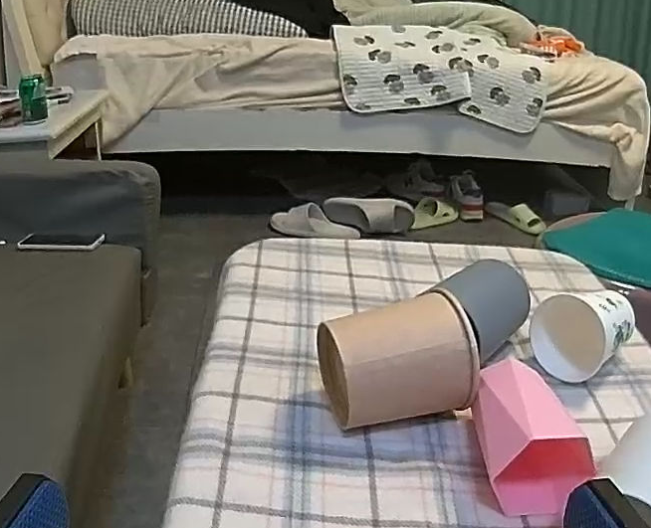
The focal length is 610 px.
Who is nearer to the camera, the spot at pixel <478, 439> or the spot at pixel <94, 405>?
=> spot at pixel <478, 439>
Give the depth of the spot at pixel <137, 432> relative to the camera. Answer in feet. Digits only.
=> 3.5
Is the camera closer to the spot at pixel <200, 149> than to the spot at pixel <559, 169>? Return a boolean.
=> True
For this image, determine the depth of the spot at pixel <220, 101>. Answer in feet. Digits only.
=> 5.9
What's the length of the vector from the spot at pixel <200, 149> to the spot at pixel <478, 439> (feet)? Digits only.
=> 5.3
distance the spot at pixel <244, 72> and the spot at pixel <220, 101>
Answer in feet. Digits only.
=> 0.4
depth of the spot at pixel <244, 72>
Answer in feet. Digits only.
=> 5.8
